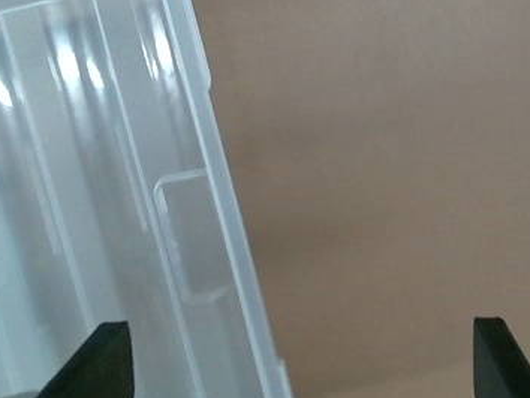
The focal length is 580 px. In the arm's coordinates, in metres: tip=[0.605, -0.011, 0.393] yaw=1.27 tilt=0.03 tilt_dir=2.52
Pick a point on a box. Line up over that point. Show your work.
Box: at (123, 207)
Spot straight below the gripper: (322, 146)
Gap right in the image ≈ -0.175 m
Gap up in the image ≈ -0.046 m
Image right, in the arm's axes = (cos(yaw), sin(yaw)) = (cos(1.27), sin(1.27)) = (0.296, 0.955)
Image up, in the arm's axes = (-sin(yaw), cos(yaw)) = (-0.955, 0.296)
Move = gap right × image right + gap up × image up = -0.175 × (0.296, 0.955) + (-0.046) × (-0.955, 0.296) = (-0.008, -0.181) m
New position = tip + move = (0.605, -0.011) + (-0.008, -0.181) = (0.597, -0.192) m
Distance to move = √((-0.008)² + (-0.181)²) = 0.181 m
Lined up to begin with (within 0.02 m)? 0.181 ≥ 0.02, so no
